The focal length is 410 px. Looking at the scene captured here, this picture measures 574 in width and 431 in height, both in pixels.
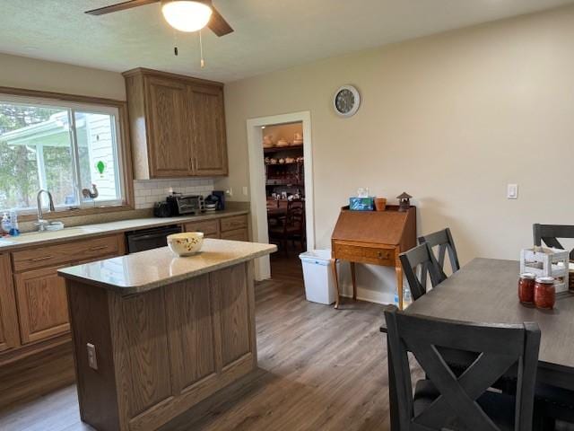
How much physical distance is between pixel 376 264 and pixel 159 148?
2543 millimetres

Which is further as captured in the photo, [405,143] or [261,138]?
[261,138]

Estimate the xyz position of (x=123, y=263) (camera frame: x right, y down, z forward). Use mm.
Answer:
(-919, 269, 2277)

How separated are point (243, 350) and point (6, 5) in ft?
8.63

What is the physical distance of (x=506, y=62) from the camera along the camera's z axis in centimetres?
315

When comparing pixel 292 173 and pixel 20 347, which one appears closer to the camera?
pixel 20 347

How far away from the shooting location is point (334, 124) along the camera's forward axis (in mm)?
4113

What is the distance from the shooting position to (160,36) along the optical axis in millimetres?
3193

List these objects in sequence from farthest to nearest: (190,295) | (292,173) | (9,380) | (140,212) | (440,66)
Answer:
(292,173)
(140,212)
(440,66)
(9,380)
(190,295)

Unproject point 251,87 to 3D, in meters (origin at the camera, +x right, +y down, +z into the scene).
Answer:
(-0.41, -1.49, 4.73)

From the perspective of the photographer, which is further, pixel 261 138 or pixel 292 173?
pixel 292 173

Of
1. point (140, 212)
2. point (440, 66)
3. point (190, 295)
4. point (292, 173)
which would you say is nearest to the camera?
point (190, 295)

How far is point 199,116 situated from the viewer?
15.5 feet

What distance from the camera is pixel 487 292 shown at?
181cm

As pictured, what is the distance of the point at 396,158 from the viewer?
376 cm

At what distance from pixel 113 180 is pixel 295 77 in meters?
2.24

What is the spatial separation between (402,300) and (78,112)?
3.55 meters

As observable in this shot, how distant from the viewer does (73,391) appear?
103 inches

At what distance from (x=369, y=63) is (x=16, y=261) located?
341 cm

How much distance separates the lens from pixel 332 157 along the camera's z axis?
416cm

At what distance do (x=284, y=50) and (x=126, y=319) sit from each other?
9.05ft

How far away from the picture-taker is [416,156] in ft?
12.0

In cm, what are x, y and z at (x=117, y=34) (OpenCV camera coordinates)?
(-130, -139, 311)
